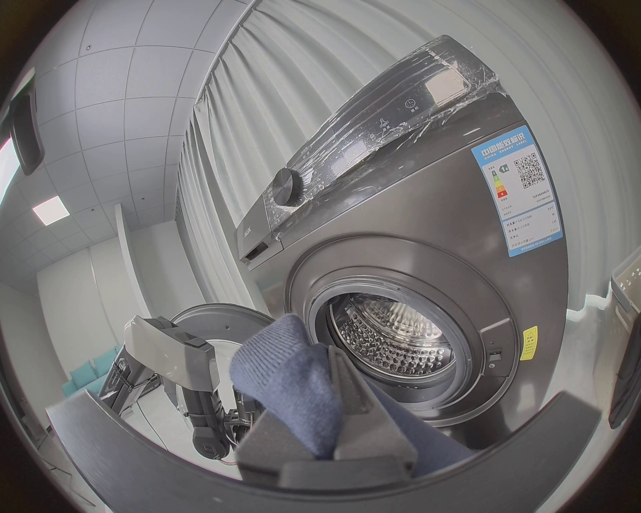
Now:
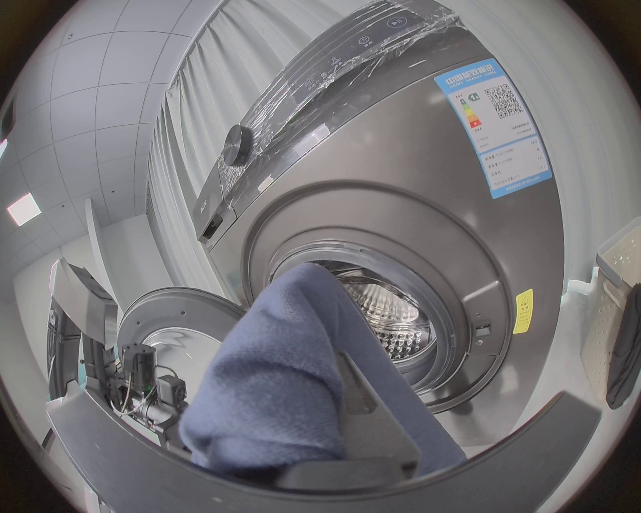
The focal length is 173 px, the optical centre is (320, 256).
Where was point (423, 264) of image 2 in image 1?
[448, 302]
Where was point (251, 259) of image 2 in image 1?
[294, 283]
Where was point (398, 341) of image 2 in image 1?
[421, 357]
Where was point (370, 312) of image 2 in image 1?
[395, 327]
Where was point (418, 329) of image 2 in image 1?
[441, 346]
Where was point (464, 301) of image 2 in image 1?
[480, 332]
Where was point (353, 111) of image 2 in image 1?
[397, 174]
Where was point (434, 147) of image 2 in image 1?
[464, 212]
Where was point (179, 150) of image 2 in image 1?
[210, 164]
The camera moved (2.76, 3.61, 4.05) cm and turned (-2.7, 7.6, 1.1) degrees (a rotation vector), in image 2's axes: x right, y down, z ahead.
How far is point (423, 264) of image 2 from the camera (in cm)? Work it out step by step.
In image 1: (448, 302)
Lens distortion: too large to triangulate
Depth by eye ≈ 16.1 cm
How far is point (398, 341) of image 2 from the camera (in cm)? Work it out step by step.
In image 1: (421, 357)
Lens distortion: too large to triangulate
Depth by eye ≈ 47.1 cm
